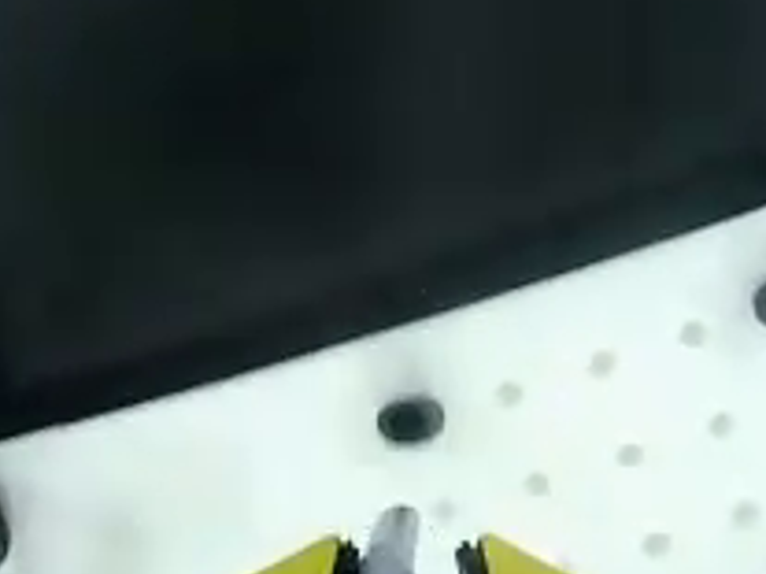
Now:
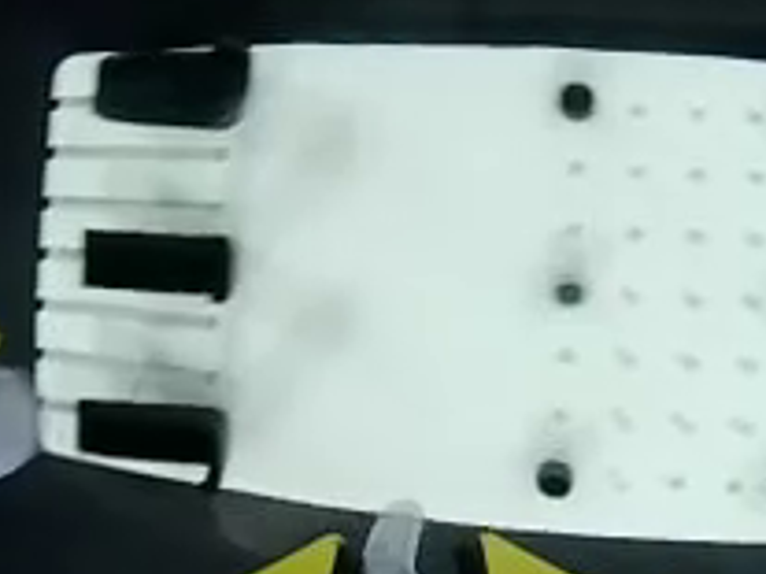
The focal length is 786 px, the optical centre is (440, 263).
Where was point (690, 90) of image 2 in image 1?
[580, 331]
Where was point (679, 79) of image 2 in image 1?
[558, 320]
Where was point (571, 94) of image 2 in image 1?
[397, 416]
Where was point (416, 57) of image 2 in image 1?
[180, 414]
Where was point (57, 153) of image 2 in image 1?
out of view
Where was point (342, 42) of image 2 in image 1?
[94, 411]
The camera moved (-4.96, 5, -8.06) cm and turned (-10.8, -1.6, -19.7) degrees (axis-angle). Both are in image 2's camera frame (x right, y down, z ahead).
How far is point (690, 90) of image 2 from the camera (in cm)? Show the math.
Same point in image 1: (580, 331)
Lens distortion: too large to triangulate
Estimated depth ≈ 24.0 cm
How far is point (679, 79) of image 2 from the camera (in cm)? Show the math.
Same point in image 1: (558, 320)
Lens distortion: too large to triangulate
Estimated depth ≈ 24.1 cm
